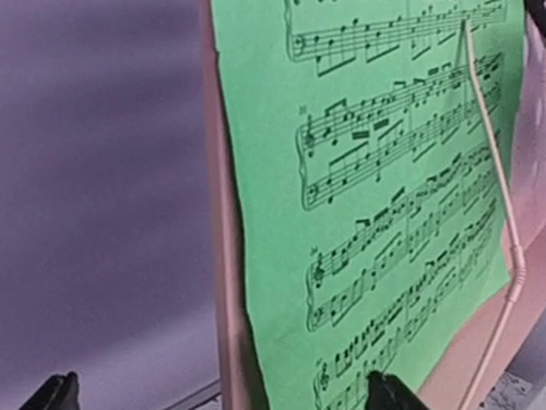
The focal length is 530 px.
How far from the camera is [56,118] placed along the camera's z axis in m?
0.497

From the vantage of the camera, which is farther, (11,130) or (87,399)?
(87,399)

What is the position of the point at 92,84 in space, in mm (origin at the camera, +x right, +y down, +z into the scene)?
(-188, -124, 515)

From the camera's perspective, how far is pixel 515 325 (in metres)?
0.277

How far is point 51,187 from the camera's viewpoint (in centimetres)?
51.6

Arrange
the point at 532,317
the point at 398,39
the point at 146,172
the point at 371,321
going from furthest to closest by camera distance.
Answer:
the point at 146,172 > the point at 532,317 > the point at 371,321 > the point at 398,39

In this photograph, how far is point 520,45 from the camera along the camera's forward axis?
26.0 cm

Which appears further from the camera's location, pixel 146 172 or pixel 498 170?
pixel 146 172

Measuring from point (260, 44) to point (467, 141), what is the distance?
0.455 ft

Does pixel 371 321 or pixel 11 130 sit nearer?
pixel 371 321

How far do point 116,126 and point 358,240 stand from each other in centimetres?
44.6

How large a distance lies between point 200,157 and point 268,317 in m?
0.537

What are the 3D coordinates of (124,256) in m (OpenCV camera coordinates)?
(-0.177, 0.064, 0.616)

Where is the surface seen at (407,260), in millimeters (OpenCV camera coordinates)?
(51, 22, 197)

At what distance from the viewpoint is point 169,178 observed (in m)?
0.631

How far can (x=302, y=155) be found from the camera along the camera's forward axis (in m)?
0.135

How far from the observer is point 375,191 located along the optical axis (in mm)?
167

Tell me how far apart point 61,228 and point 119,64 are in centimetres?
18.9

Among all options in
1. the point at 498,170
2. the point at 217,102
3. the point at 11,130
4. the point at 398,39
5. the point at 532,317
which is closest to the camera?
the point at 217,102

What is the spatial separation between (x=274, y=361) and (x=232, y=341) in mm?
18

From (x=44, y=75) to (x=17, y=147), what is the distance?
77mm

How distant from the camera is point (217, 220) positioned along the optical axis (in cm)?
12.1

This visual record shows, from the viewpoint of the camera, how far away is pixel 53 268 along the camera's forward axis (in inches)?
21.46
